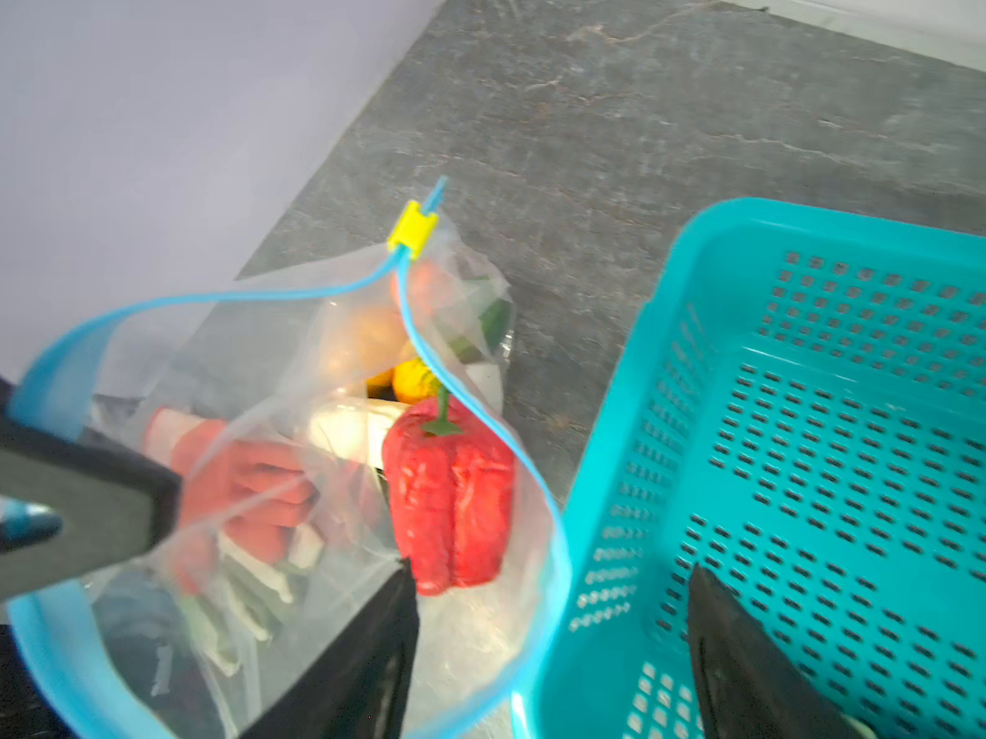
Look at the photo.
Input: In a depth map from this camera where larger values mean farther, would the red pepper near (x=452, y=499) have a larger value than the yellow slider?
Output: yes
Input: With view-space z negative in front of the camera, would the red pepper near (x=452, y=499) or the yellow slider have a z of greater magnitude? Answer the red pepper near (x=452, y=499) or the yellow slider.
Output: the red pepper
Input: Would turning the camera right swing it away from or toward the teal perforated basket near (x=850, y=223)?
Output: toward
